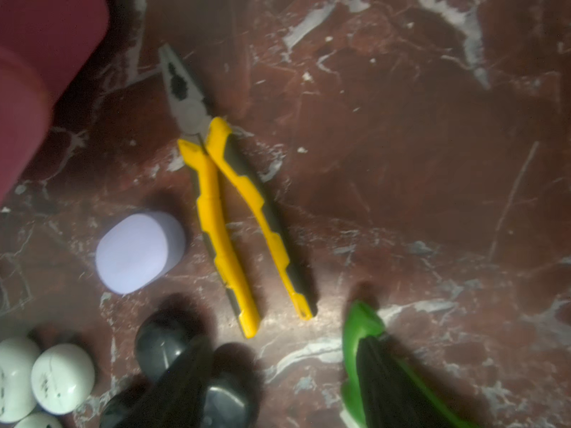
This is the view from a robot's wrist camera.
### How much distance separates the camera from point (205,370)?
Maybe 4 in.

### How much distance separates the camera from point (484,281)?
Maybe 5 in.

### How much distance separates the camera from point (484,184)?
Maybe 5 in.

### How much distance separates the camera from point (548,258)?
Maybe 5 in.

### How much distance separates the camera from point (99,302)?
Maybe 8 in.

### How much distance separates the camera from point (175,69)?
Maybe 6 in.

